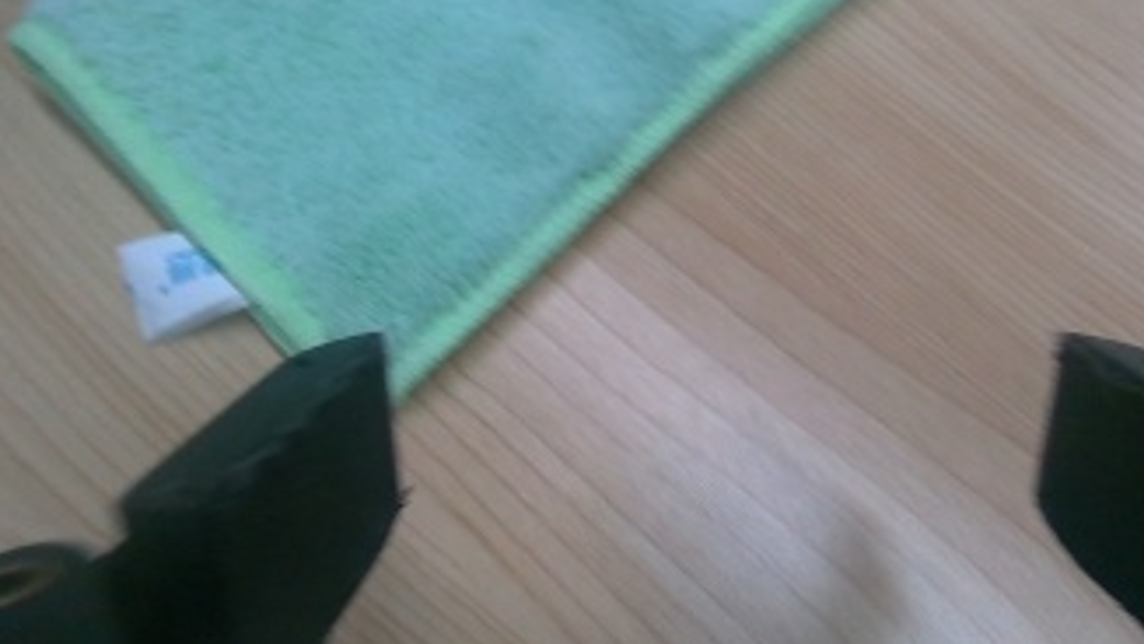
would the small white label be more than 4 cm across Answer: No
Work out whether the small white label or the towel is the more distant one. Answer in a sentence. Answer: Between the small white label and the towel, the object deeper in the scene is the towel.
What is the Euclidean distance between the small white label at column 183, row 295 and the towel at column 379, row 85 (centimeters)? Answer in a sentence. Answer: Measured in 3D, the distance from the small white label at column 183, row 295 to the towel at column 379, row 85 is 6.1 cm.
